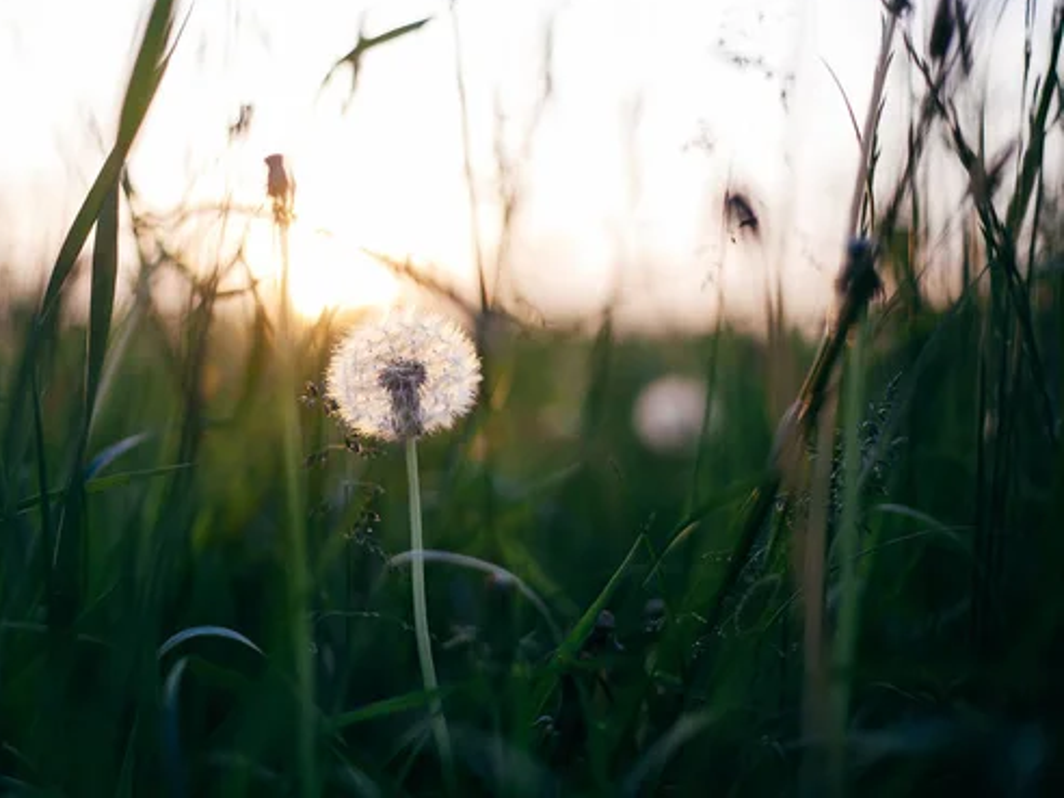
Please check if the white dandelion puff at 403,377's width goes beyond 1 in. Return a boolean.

true

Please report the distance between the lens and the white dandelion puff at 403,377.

49.5 cm from the camera.

